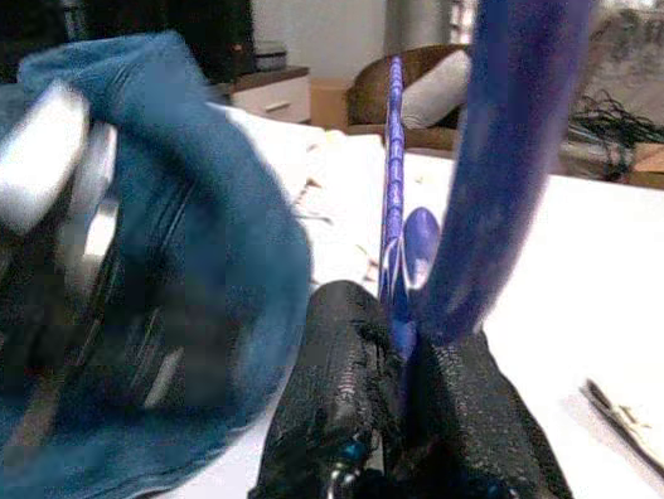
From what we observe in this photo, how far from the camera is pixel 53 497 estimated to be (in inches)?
8.74

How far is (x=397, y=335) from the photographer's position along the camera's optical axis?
3.09 inches

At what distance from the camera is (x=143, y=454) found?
23.9cm

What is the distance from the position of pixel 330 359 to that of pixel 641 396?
0.26 meters

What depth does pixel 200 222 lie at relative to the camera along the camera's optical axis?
0.803ft

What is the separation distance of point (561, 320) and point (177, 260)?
0.849 ft

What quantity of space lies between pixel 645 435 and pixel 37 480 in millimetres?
284

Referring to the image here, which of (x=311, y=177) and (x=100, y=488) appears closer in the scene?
(x=100, y=488)

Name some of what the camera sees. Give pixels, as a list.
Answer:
- blue wire (396, 252)

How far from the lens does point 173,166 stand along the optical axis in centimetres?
25.0

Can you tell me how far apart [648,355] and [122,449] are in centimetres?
28.4

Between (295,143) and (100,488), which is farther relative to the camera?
(295,143)

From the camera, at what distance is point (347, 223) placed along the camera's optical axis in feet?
1.31

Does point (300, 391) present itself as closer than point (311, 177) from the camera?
Yes

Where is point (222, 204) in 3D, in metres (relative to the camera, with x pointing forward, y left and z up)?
(0.243, 0.052, 0.021)

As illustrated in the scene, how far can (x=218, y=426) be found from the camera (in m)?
0.25

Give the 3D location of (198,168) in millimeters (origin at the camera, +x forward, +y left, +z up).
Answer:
(247, 64, 39)

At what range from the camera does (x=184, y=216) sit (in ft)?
0.81
